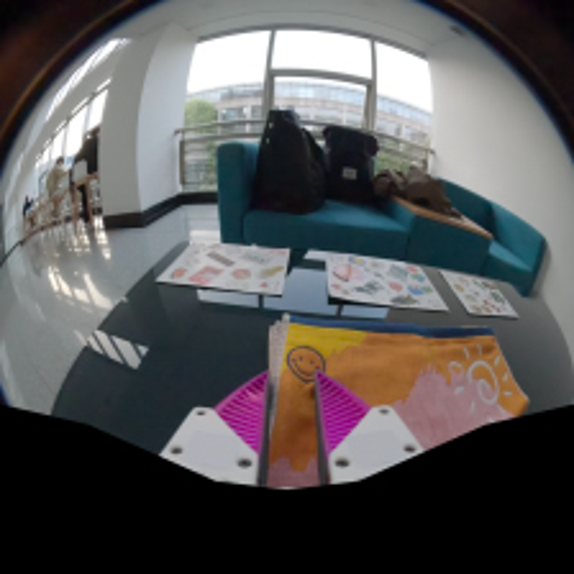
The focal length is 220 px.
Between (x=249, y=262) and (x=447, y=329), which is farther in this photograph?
(x=249, y=262)

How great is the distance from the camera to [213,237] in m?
1.73

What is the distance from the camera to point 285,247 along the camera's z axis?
776 millimetres

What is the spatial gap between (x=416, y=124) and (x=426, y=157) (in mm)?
481

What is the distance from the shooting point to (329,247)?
75.3 centimetres

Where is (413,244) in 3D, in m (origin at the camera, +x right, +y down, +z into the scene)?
(0.461, -0.152, 0.717)

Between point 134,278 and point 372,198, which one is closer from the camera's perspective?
point 372,198

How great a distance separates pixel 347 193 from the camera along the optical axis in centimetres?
102.8

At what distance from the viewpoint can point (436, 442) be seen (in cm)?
12.5

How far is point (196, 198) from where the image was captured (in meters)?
2.60

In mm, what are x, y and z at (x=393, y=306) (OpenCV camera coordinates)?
(156, 29, 305)

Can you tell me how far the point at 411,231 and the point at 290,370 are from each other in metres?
0.72

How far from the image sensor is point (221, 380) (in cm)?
19.7

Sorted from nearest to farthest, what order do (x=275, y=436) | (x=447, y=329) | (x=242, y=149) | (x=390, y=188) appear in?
(x=275, y=436) < (x=447, y=329) < (x=242, y=149) < (x=390, y=188)

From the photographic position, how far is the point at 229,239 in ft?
2.62

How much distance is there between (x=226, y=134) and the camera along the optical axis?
2266 mm

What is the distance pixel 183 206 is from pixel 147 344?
2.88m

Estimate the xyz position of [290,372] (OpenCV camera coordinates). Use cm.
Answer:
(0.3, 8.1, 19.8)

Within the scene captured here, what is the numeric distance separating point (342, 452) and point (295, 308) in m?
0.23

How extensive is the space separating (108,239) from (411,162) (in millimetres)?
3617

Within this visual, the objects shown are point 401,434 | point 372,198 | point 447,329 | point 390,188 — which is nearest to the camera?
point 401,434

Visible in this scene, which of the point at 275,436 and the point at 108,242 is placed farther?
the point at 108,242

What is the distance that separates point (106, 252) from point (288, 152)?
6.094 feet
